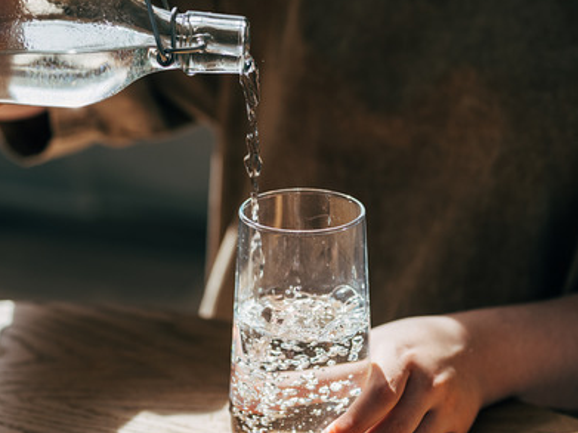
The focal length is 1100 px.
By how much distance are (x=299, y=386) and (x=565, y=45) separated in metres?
0.49

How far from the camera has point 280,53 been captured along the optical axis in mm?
1132

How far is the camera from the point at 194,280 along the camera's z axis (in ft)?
8.11

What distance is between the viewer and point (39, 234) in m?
2.68

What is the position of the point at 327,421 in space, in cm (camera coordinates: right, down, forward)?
(2, 13, 72)

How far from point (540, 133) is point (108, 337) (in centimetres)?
43

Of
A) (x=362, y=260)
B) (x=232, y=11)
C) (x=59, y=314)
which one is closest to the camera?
(x=362, y=260)

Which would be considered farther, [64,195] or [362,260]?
[64,195]

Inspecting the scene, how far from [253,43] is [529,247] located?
0.35 meters

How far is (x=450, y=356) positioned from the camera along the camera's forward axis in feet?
2.64

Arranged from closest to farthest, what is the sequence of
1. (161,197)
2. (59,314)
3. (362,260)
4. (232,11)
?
(362,260)
(59,314)
(232,11)
(161,197)

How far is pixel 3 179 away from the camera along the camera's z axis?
278 centimetres

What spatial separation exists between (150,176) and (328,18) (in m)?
1.60

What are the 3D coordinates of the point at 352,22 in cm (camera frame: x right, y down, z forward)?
(6, -19, 108)

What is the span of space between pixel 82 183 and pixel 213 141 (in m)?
0.39

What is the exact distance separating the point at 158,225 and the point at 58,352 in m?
1.78

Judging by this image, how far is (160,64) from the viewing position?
81 cm

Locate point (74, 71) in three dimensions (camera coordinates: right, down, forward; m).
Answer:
(-0.16, -0.11, 0.79)

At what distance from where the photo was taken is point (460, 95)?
41.4 inches

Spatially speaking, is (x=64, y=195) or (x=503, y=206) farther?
(x=64, y=195)

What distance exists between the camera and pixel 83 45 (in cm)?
79

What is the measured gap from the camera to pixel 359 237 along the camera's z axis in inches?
27.4
